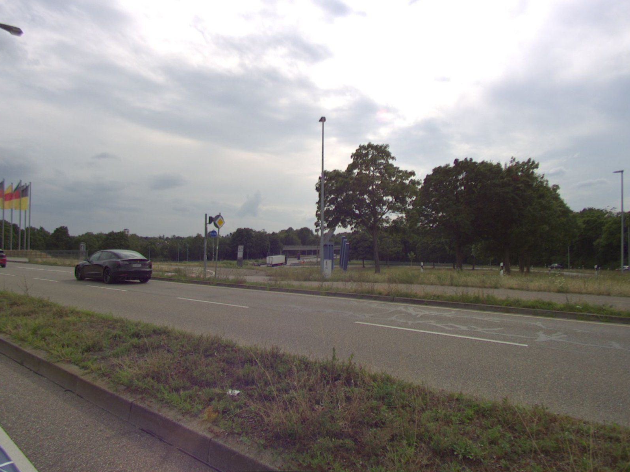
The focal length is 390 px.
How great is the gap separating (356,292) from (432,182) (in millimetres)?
27150

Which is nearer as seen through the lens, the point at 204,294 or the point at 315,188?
the point at 204,294

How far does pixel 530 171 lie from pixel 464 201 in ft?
33.6

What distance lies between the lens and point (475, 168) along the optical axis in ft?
122

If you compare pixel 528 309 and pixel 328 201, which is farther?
pixel 328 201

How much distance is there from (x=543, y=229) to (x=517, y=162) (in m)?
8.65

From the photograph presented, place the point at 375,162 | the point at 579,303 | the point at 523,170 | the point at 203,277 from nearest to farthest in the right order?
the point at 579,303 < the point at 203,277 < the point at 375,162 < the point at 523,170

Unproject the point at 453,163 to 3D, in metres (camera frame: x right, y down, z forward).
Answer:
(13.17, -6.81, 38.91)

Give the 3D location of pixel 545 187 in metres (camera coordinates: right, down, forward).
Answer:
(25.57, -5.22, 45.94)

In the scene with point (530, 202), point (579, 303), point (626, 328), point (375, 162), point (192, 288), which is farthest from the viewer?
point (530, 202)

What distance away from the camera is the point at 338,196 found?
30.8 m

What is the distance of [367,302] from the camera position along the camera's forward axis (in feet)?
38.5

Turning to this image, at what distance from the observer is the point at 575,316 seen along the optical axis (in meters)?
9.56

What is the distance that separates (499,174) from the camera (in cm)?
3631

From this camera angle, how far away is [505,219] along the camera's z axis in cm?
3949

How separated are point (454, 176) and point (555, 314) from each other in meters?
28.9

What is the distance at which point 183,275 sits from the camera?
61.3 ft

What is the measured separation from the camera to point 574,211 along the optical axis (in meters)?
53.0

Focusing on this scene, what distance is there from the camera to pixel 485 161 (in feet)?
131

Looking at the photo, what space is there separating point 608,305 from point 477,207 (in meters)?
27.4

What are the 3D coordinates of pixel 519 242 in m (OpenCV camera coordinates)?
(23.96, 0.75, 48.35)

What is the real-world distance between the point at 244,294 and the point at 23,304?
6461mm
